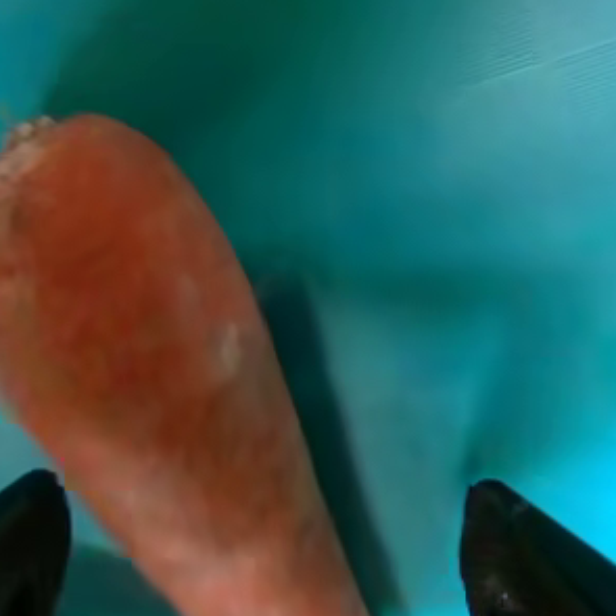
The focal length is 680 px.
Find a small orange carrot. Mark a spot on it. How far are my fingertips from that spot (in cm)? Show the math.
Where the fingertips would meet: pixel (259, 506), depth ≈ 9.5 cm
Small orange carrot: pixel (143, 370), depth ≈ 6.5 cm
Ahead = object depth − fingertip depth = 6.5 − 9.5 = -3.0 cm
Right of the fingertips ≈ -1.1 cm
Down from the fingertips ≈ -2.4 cm
Straight-line distance = √(ahead² + right² + down²) = √((-3.0)² + (-1.1)² + (-2.4)²) = 4.0 cm
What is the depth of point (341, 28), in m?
0.076
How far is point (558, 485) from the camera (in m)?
0.100
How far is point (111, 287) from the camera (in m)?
0.062
